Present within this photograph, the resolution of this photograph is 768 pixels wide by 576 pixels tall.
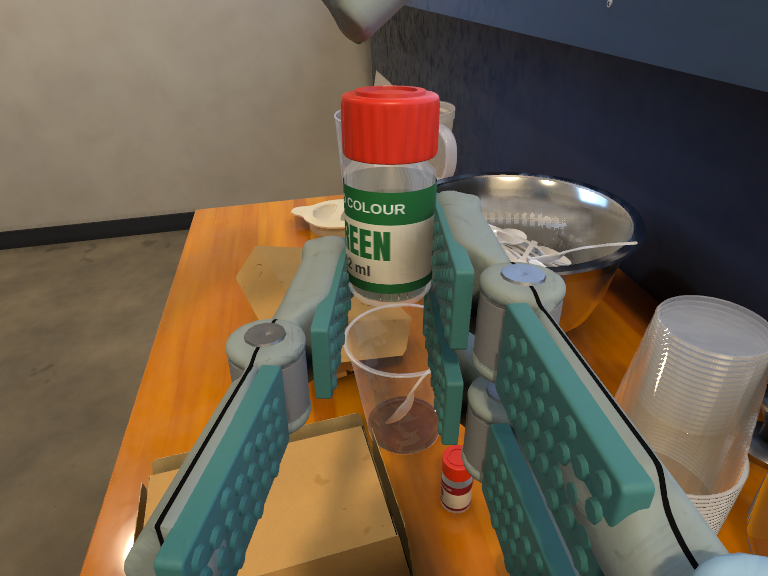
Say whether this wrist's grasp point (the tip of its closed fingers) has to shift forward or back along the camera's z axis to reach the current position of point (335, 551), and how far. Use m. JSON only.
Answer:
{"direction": "forward", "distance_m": 0.173}

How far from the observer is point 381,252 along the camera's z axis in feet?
0.40

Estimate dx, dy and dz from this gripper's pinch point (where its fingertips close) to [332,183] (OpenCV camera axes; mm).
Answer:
(-267, -542, 2496)

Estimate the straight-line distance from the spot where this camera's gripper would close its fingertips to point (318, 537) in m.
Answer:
0.24

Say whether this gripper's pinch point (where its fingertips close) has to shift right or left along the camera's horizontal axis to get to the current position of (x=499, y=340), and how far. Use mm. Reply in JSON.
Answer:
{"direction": "right", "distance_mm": 19}

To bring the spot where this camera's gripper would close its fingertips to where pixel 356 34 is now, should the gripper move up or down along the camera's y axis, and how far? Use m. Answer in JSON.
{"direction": "up", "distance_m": 0.063}

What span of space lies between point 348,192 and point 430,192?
0.02 meters

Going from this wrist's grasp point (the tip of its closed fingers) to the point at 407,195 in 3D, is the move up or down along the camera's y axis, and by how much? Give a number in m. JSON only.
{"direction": "up", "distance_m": 0.023}

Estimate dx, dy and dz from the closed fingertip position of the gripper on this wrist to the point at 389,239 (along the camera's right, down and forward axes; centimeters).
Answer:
(0.0, -1.4, -1.0)

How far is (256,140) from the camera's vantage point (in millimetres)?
2445

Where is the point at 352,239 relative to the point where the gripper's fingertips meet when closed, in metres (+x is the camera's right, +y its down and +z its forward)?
(-0.009, -0.014, -0.005)

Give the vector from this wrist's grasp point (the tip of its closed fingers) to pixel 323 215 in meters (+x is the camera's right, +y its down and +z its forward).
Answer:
(-0.098, -0.118, 0.684)

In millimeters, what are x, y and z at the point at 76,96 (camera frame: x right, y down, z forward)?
(-1336, -832, 2208)

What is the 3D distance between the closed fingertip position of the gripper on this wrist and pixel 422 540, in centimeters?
29.1

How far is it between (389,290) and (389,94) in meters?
0.05

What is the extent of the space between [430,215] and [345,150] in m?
0.03

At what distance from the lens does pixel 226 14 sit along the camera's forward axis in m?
2.15

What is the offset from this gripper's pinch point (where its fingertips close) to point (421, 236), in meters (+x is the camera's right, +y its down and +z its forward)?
(0.008, -0.015, -0.008)

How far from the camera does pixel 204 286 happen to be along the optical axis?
66.6cm

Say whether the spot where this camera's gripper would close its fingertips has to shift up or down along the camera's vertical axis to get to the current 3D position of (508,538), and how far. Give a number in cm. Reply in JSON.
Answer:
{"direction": "down", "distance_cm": 4.1}
